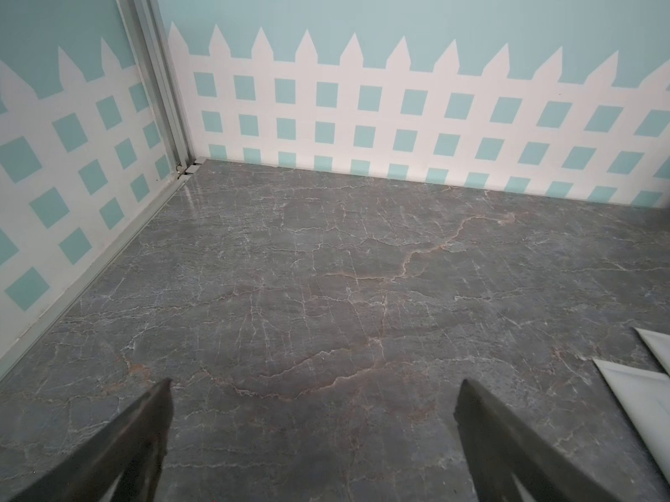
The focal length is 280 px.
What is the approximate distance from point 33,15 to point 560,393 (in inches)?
20.62

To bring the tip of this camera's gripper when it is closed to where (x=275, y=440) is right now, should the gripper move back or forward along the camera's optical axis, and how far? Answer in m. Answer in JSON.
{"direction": "forward", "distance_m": 0.081}

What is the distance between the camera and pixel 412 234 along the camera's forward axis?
329 mm

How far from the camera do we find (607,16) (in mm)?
325

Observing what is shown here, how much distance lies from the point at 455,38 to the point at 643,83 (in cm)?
22.7

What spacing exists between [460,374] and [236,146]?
16.45 inches

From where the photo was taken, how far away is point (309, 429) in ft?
0.60

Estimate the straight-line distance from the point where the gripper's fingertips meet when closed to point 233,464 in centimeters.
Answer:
11.3

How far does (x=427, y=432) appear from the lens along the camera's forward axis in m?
0.19

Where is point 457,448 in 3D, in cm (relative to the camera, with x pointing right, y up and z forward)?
(7.6, -11.6, 18.6)

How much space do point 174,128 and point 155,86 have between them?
54mm

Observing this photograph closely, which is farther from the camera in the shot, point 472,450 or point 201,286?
point 201,286

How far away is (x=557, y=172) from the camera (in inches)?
16.96

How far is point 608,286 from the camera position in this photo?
297 millimetres

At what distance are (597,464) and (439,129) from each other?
0.36 meters

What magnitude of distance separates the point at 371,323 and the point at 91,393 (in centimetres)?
21.1

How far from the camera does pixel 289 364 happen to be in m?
0.21

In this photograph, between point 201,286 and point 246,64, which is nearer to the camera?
point 201,286

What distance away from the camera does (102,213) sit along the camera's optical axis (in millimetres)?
322

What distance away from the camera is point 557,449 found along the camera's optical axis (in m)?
0.19

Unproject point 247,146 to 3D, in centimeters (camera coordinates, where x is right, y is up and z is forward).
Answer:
(-14.3, 15.9, 44.1)

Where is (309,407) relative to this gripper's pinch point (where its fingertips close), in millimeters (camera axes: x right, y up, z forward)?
(-9, -51, 96)

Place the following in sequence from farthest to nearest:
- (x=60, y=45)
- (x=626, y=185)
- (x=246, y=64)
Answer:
(x=626, y=185) → (x=246, y=64) → (x=60, y=45)

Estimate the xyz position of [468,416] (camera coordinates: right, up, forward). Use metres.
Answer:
(0.042, -0.049, 0.094)

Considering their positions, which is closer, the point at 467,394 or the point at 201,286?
the point at 467,394

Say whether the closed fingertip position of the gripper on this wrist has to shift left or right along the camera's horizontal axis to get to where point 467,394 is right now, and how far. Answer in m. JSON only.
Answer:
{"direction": "right", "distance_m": 0.050}

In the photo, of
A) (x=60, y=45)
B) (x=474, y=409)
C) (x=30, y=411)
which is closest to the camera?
(x=474, y=409)
